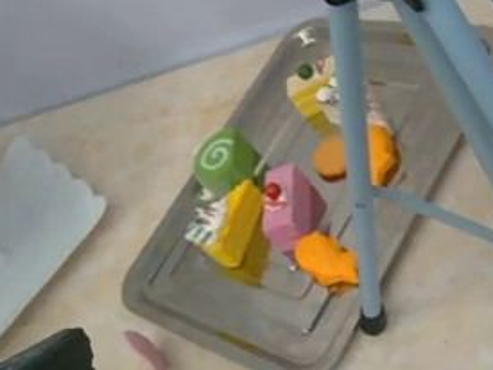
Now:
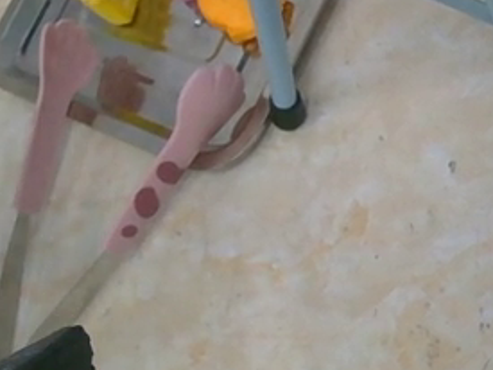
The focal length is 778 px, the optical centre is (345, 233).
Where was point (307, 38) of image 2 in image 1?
[389, 265]
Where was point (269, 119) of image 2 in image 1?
[358, 327]
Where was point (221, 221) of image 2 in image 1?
out of view
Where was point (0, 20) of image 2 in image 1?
[143, 248]
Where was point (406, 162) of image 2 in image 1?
[465, 360]
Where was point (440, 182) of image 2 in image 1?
out of view
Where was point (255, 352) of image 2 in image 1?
out of view
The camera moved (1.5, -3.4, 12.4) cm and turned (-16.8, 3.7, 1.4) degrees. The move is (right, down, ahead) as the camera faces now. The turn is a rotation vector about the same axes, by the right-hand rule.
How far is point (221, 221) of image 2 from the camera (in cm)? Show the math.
In image 1: out of view, so can't triangulate
Depth ≈ 44.3 cm
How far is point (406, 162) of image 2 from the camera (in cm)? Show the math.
In image 1: (465, 360)
Lens distortion: small
Corrected for the turn = (465, 360) rotated by (16.8, -3.7, -1.4) degrees = (414, 128)
Disparity in y = 128 − 162 = -34 px
Pixels from centre = 128 − 233 = -105 px
Depth = (focal length × move down − pixels from centre × move ahead) / disparity = (778 × (-3.4) − (-105) × 12.4) / (-34) = (-2645.2 − (-1302)) / (-34) = -1343.2 / (-34) = 39.5 cm
